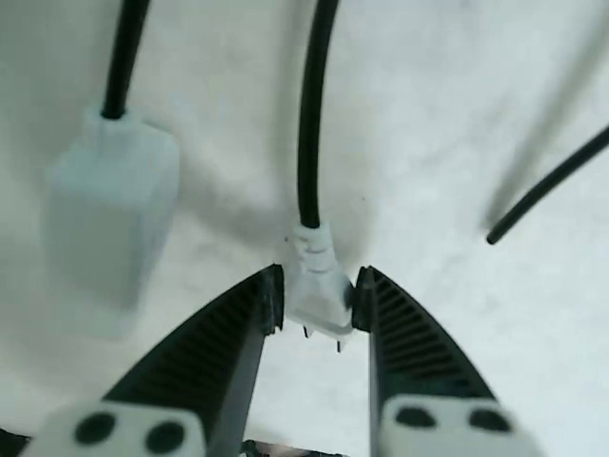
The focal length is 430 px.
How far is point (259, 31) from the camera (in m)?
0.086
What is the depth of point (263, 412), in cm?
21.2
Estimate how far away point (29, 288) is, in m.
0.155
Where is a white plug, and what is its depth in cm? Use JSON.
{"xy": [318, 288], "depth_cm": 11.9}
